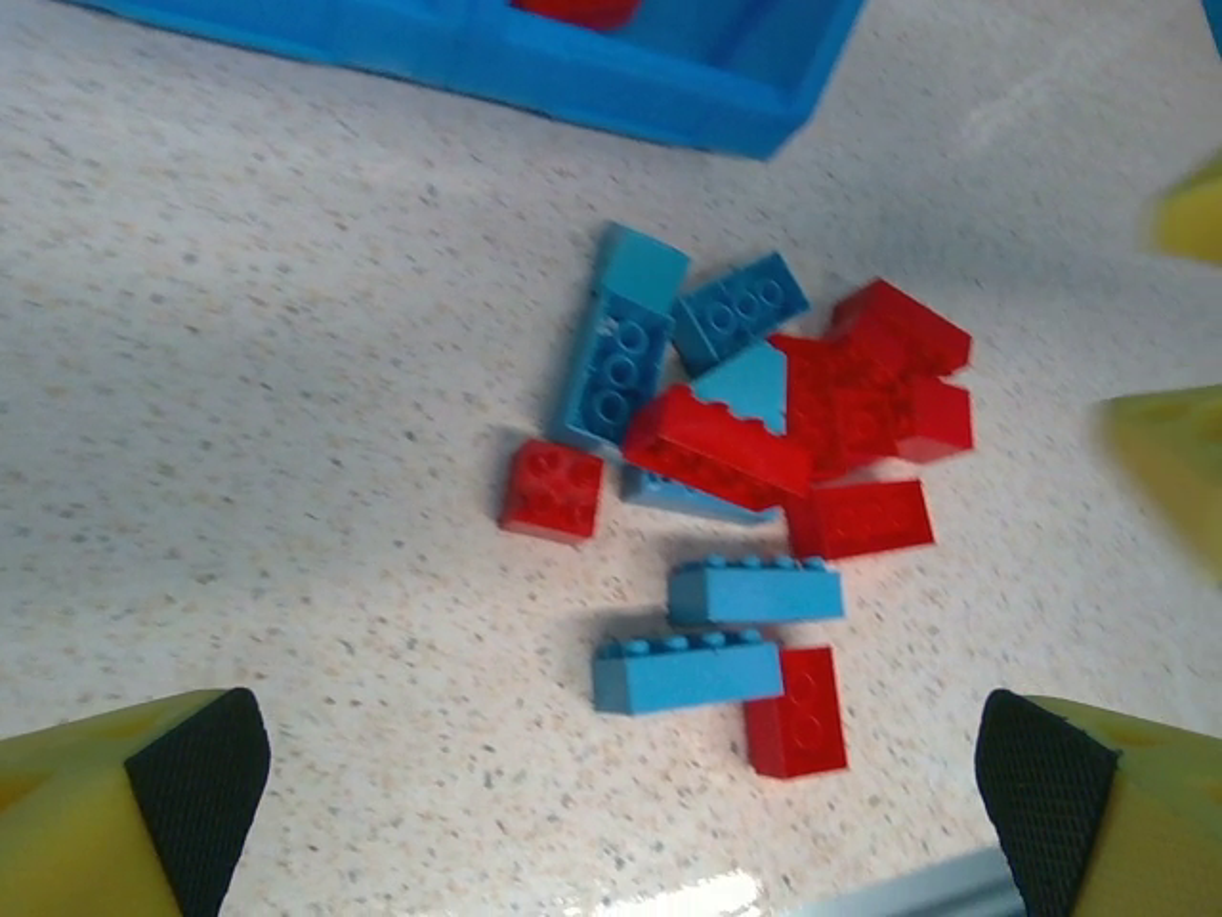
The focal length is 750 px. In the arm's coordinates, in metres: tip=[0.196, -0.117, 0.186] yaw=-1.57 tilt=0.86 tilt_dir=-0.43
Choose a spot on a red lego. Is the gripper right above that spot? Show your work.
Red lego: at (795, 730)
Going straight down, the gripper lands at: (394, 697)
Offset right in the image ≈ 0.147 m
Offset up in the image ≈ -0.013 m
Image right, in the arm's axes = (cos(yaw), sin(yaw)) = (cos(-1.57), sin(-1.57)) = (0.001, -1.000)
Image up, in the arm's axes = (-sin(yaw), cos(yaw)) = (1.000, 0.001)
Move = offset right × image right + offset up × image up = 0.147 × (0.001, -1.000) + (-0.013) × (1.000, 0.001) = (-0.013, -0.147) m
New position = tip + move = (0.196, -0.117) + (-0.013, -0.147) = (0.183, -0.264) m
Distance to move = √((-0.013)² + (-0.147)²) = 0.148 m
Lined up (within 0.02 m)? 0.148 ≥ 0.02, so no
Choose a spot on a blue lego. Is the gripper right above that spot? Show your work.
Blue lego: at (718, 667)
Going straight down, the gripper lands at: (394, 697)
Offset right in the image ≈ 0.108 m
Offset up in the image ≈ 0.010 m
Image right, in the arm's axes = (cos(yaw), sin(yaw)) = (cos(-1.57), sin(-1.57)) = (0.001, -1.000)
Image up, in the arm's axes = (-sin(yaw), cos(yaw)) = (1.000, 0.001)
Move = offset right × image right + offset up × image up = 0.108 × (0.001, -1.000) + 0.010 × (1.000, 0.001) = (0.010, -0.108) m
New position = tip + move = (0.196, -0.117) + (0.010, -0.108) = (0.206, -0.225) m
Distance to move = √(0.010² + (-0.108)²) = 0.108 m
Lined up (within 0.02 m)? 0.108 ≥ 0.02, so no
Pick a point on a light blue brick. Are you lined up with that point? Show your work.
Light blue brick: at (757, 297)
Going straight down, the gripper lands at: (394, 697)
Offset right in the image ≈ 0.141 m
Offset up in the image ≈ 0.170 m
Image right, in the arm's axes = (cos(yaw), sin(yaw)) = (cos(-1.57), sin(-1.57)) = (0.001, -1.000)
Image up, in the arm's axes = (-sin(yaw), cos(yaw)) = (1.000, 0.001)
Move = offset right × image right + offset up × image up = 0.141 × (0.001, -1.000) + 0.170 × (1.000, 0.001) = (0.170, -0.141) m
New position = tip + move = (0.196, -0.117) + (0.170, -0.141) = (0.366, -0.258) m
Distance to move = √(0.170² + (-0.141)²) = 0.221 m
Lined up (within 0.02 m)? 0.221 ≥ 0.02, so no
